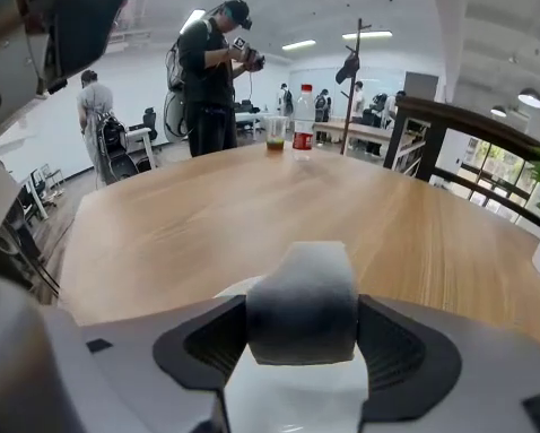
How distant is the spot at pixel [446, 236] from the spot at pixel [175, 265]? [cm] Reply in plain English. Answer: From the spot at pixel [175, 265] to the spot at pixel [446, 236] it is 42.5 cm.
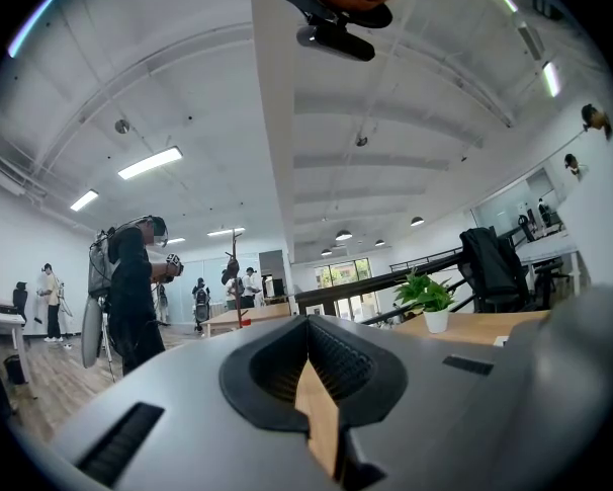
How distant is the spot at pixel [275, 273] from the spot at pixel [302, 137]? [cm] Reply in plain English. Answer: From the spot at pixel [302, 137] to the spot at pixel [275, 273] it is 451.0 cm.
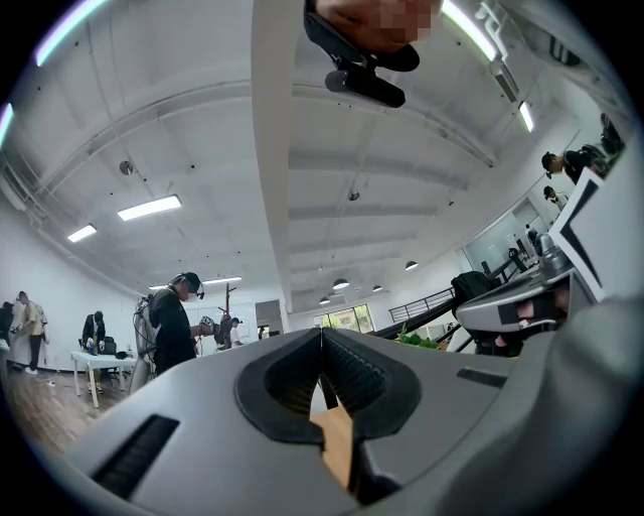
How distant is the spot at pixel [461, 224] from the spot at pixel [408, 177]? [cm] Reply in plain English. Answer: From the spot at pixel [408, 177] to the spot at pixel [461, 224] it is 351.6 cm.
